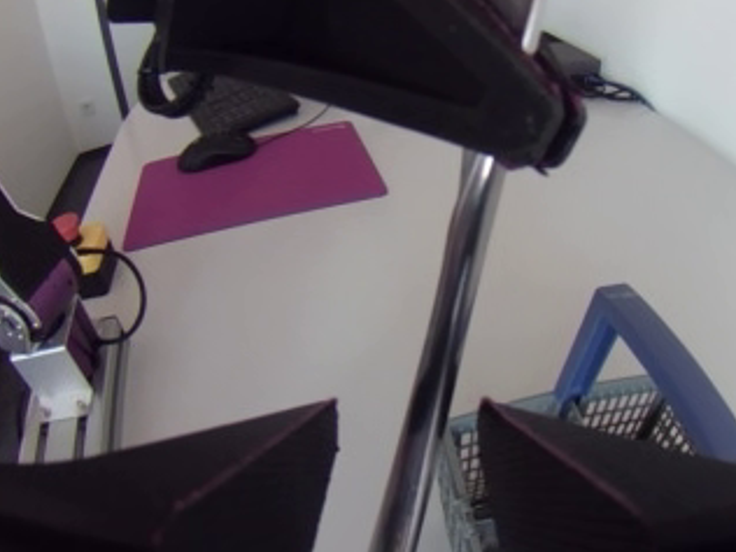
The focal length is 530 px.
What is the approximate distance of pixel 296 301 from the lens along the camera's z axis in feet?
1.74

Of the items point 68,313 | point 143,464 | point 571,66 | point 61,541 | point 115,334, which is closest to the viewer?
point 61,541

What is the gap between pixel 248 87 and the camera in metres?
0.98

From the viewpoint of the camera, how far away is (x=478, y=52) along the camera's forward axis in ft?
0.22

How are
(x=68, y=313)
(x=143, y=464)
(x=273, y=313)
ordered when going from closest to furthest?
(x=143, y=464) → (x=68, y=313) → (x=273, y=313)

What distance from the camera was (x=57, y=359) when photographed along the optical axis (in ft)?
1.22

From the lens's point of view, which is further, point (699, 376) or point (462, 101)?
point (699, 376)

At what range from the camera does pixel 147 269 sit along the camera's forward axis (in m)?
0.59

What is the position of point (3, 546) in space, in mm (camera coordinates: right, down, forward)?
(-39, 28, 41)

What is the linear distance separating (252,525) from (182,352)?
1.491ft

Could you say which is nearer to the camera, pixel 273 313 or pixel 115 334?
pixel 115 334

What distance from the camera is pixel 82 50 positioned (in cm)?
227.6

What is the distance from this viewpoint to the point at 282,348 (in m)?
0.48

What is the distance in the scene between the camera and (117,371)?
0.45 m

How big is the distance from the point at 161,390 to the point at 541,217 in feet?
1.52

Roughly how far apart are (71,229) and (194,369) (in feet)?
0.82

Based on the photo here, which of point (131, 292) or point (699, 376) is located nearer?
point (699, 376)

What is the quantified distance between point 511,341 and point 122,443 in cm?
35.9

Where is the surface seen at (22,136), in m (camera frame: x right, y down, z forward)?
(-1.690, -0.664, 2.108)

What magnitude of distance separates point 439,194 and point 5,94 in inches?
91.88

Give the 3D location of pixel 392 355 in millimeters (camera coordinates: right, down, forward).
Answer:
(21, 70, 467)

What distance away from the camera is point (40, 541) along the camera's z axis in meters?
0.04

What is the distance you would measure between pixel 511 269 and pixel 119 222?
51.9 centimetres
